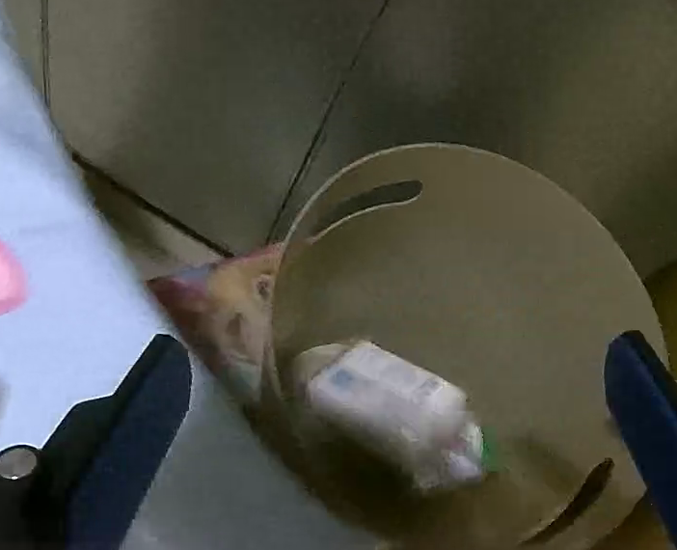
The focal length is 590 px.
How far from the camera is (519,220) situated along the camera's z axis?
32.7cm

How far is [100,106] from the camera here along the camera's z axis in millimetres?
697

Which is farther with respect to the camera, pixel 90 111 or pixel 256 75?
pixel 90 111

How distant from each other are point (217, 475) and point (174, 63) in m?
0.517

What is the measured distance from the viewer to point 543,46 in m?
0.404

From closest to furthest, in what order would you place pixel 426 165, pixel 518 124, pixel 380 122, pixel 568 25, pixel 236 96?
pixel 426 165
pixel 568 25
pixel 518 124
pixel 380 122
pixel 236 96

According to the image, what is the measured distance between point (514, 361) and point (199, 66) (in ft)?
1.384

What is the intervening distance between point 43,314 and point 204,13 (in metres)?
0.428

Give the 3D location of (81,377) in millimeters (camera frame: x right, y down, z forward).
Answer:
(-78, 33, 167)

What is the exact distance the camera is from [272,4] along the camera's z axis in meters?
0.471

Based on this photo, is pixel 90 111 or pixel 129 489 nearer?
pixel 129 489

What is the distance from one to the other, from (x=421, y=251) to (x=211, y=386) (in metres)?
0.204

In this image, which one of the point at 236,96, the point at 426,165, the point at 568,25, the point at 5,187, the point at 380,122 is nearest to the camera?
the point at 5,187

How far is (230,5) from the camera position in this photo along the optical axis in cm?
49.0

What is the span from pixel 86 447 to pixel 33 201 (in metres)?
0.127

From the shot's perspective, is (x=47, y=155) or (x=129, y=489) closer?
(x=129, y=489)

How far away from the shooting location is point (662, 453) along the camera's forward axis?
0.083 metres

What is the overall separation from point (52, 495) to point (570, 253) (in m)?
0.306

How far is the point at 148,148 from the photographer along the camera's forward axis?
2.375ft

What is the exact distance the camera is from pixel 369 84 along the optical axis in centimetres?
50.2

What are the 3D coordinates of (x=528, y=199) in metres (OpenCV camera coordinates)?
(0.106, -0.041, 0.318)

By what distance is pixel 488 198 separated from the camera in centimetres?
32.2

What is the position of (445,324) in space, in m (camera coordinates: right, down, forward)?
(0.068, 0.033, 0.379)
